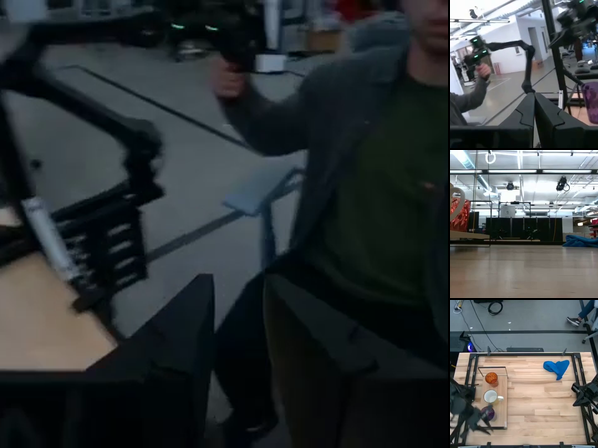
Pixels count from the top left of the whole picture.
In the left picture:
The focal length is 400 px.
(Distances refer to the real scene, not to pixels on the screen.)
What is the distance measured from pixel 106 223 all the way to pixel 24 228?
163 millimetres

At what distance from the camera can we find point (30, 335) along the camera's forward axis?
58.5 centimetres

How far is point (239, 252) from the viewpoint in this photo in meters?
2.256

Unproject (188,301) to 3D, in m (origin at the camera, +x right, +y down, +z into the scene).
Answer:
(-0.008, 0.017, 0.086)

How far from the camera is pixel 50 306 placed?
0.632 m

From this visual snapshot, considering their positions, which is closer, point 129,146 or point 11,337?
point 11,337

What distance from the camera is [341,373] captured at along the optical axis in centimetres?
6.2

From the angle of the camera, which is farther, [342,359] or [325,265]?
[325,265]

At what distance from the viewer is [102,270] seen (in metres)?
0.855

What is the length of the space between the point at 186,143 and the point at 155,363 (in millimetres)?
3446

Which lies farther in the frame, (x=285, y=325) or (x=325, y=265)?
(x=325, y=265)

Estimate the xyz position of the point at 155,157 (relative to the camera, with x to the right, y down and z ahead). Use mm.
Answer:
(-149, -143, 863)

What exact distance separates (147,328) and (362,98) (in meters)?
0.677

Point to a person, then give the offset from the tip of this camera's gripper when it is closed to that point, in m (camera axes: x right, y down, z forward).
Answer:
(430, 187), offset (0.307, -0.076, 0.513)

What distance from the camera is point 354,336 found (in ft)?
0.232

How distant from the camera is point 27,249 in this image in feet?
2.409

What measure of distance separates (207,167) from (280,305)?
302.1cm

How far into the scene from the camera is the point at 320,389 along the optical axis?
0.069 m
